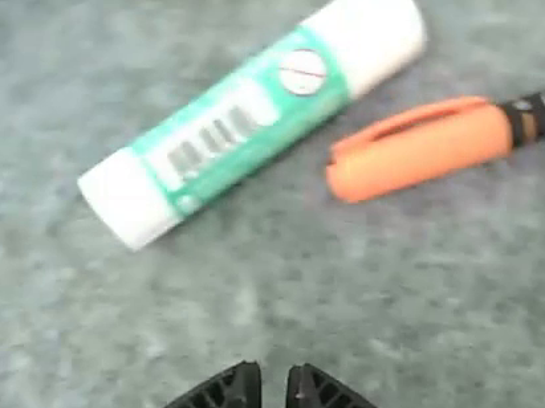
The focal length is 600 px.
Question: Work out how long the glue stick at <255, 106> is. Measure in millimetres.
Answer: 82 mm

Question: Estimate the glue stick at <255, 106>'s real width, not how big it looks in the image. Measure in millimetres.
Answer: 19 mm

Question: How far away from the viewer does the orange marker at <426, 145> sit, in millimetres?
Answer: 132 mm

